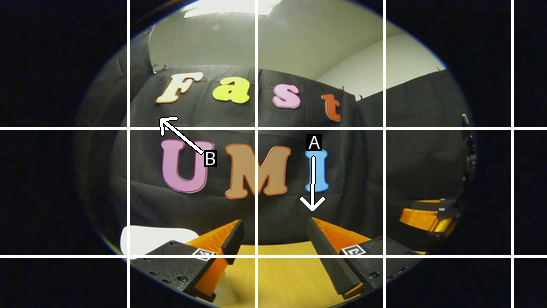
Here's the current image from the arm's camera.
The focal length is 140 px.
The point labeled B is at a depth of 54.7 cm.
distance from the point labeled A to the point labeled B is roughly 105.2 cm
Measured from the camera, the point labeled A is 69.0 cm away.
